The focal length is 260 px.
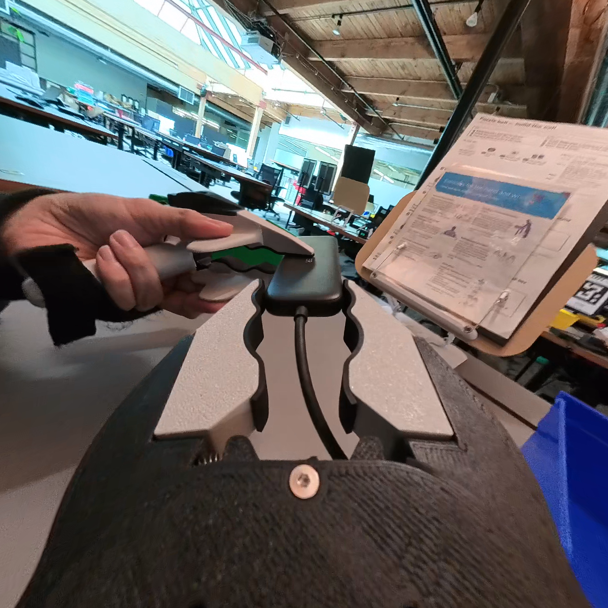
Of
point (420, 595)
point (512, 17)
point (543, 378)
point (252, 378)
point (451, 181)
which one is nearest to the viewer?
point (420, 595)

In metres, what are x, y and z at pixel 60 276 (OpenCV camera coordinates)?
(-0.131, -0.015, 0.137)

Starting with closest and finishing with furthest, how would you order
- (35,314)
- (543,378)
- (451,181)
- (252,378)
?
(252,378)
(35,314)
(451,181)
(543,378)

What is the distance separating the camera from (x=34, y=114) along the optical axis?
6.540 feet

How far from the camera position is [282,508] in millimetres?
46

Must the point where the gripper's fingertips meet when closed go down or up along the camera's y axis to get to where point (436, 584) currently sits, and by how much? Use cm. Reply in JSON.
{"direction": "down", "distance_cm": 5.7}

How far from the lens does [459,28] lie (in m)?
3.484

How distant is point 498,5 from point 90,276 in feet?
16.638

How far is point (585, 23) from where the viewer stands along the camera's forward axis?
2174mm

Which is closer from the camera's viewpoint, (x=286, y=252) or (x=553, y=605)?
(x=553, y=605)

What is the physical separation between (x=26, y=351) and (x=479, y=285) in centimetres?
59.9

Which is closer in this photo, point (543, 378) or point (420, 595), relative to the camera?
point (420, 595)

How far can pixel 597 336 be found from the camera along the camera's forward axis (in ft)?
5.173

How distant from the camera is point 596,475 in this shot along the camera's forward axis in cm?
29.7

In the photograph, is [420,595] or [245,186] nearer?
[420,595]

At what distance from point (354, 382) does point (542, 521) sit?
44mm

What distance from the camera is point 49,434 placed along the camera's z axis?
7.15 inches

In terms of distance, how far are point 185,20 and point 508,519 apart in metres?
7.501

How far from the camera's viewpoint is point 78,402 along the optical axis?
208 mm

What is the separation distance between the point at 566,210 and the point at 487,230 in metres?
0.112

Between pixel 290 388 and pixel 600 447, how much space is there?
36.6 cm

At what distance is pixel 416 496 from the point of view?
0.048 meters

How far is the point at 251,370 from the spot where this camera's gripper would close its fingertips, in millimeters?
84

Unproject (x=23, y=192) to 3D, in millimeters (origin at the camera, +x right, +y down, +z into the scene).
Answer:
(-188, -75, 171)

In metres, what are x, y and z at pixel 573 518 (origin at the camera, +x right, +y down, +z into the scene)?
(0.297, 0.237, 0.281)

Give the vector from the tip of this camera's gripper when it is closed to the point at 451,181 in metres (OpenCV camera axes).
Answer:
(0.306, -0.240, 0.378)

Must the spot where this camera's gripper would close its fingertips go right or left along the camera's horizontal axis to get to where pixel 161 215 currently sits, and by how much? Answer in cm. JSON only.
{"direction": "left", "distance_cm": 9.8}
